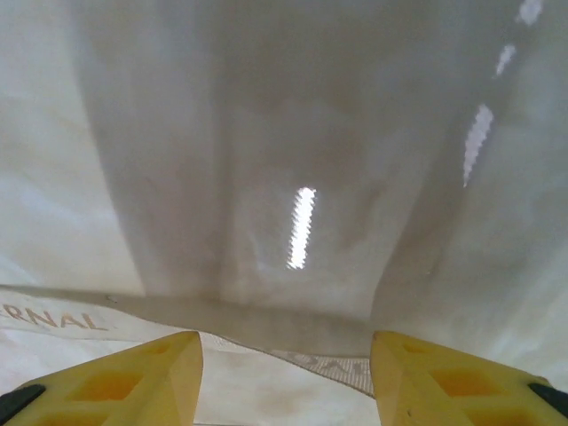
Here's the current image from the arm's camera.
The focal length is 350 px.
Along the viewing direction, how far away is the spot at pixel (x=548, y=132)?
6.4 cm

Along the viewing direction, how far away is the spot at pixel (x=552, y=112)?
6.2 cm

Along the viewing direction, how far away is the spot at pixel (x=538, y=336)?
9.7 cm

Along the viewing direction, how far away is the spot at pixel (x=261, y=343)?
11.6 cm

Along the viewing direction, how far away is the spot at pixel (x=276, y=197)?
8.0 cm

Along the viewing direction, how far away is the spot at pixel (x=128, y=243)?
9.5 cm

